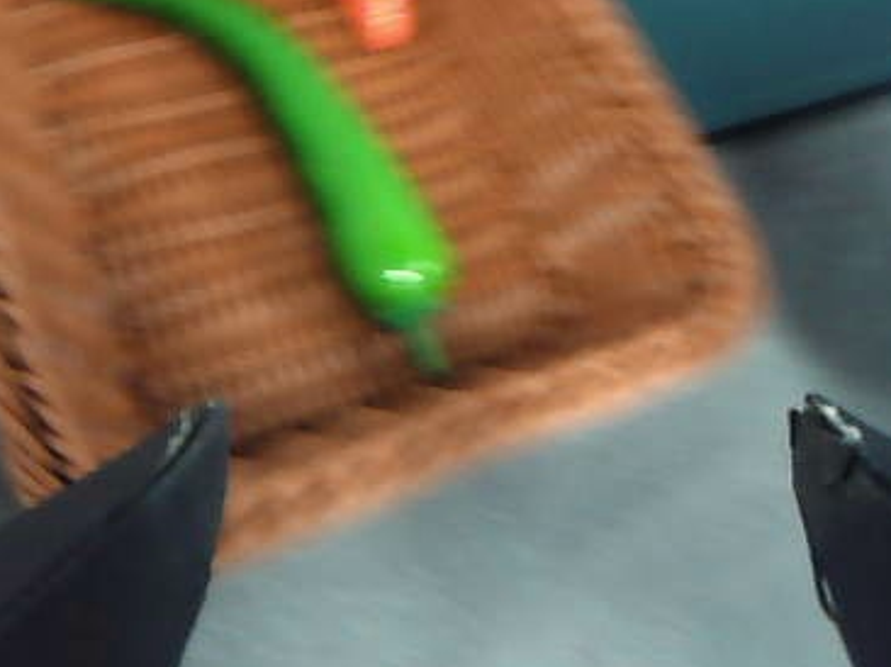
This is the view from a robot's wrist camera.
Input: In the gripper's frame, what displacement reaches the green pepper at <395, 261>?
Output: 3.3 cm left, 4.8 cm down, 16.8 cm forward
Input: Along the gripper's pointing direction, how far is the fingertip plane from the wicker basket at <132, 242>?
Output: ~18.6 cm
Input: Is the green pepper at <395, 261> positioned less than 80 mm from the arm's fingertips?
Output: no
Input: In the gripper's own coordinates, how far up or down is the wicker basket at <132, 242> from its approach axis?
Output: 5.0 cm down
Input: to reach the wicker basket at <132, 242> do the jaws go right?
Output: no
